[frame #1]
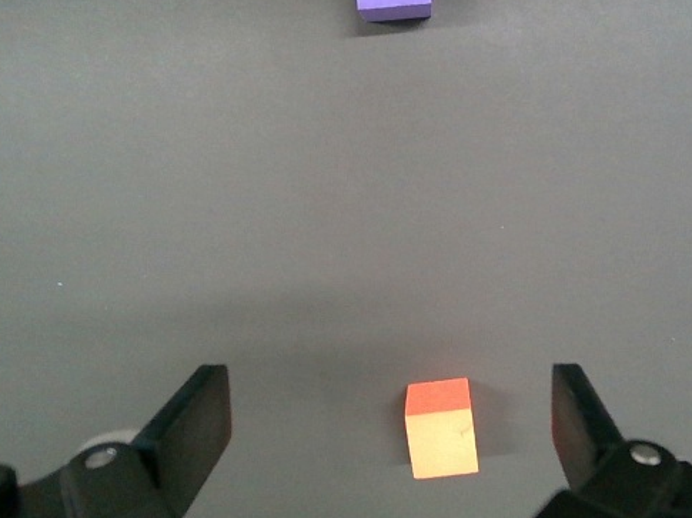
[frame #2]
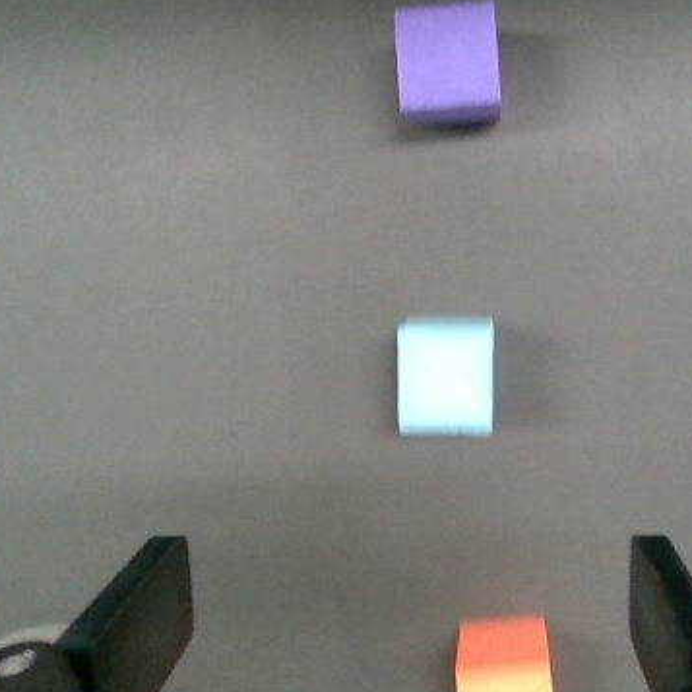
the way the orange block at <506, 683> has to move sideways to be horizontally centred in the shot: left.
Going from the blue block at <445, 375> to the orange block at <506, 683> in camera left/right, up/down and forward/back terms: 40 millimetres right, 196 millimetres down and 8 millimetres back.
